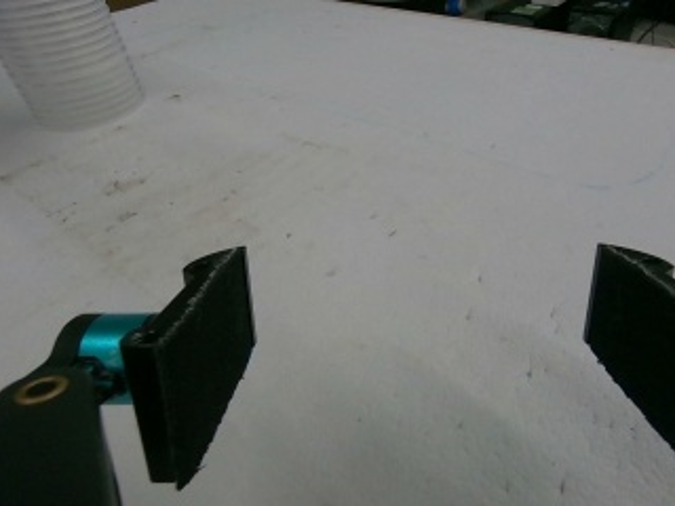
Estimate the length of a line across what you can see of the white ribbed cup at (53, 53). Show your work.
Actual size ≈ 7.0 cm
Edge pixels: (7, 73), (118, 26)
Size in the image = √((118 - 7)² + (73 - 26)²) = 121 px
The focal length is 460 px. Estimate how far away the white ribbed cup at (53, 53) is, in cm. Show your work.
Distance from the camera = focal length · actual size / size in the image = 460 · 7.0 / 121 = 26.6 cm
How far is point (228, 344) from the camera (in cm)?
8.3
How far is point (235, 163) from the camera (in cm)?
24.8
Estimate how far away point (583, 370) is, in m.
0.140
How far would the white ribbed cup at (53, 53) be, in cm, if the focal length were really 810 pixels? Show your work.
Distance from the camera = focal length · actual size / size in the image = 810 · 7.0 / 121 = 46.9 cm
